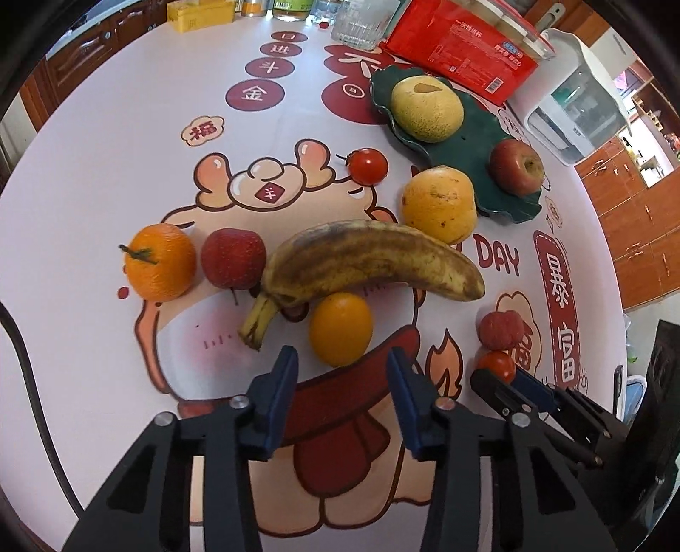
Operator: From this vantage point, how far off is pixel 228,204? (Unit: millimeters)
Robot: The distance between the lens and pixel 228,204 is 149 mm.
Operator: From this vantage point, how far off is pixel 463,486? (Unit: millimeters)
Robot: The distance between the lens and pixel 463,486 is 43 mm.
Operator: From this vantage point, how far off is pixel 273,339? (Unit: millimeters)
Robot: The distance between the lens and pixel 273,339 is 135 mm.
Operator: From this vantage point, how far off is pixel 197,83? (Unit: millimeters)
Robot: The distance between the lens and pixel 197,83 is 174 mm.
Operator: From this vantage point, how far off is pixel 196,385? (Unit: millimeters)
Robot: The distance between the lens and pixel 196,385 is 116 mm.
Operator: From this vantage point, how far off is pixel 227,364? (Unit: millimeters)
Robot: The distance between the lens and pixel 227,364 is 124 mm.
